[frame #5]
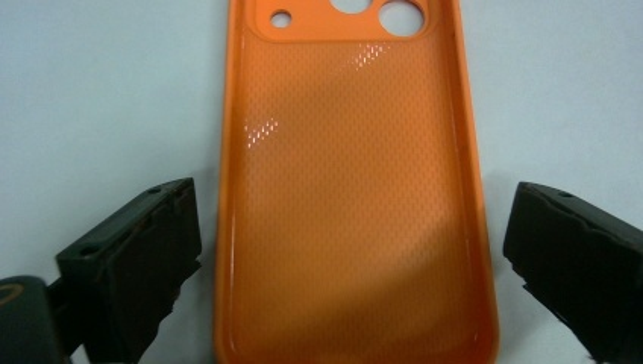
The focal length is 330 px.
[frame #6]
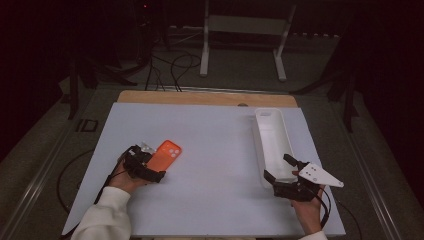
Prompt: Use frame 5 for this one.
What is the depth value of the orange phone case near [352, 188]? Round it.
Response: 4 inches.

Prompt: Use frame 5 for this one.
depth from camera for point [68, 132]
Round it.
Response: 4 inches.

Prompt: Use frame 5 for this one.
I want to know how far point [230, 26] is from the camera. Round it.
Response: 4 inches.

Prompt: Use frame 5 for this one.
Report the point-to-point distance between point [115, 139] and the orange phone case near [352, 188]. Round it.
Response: 3 inches.

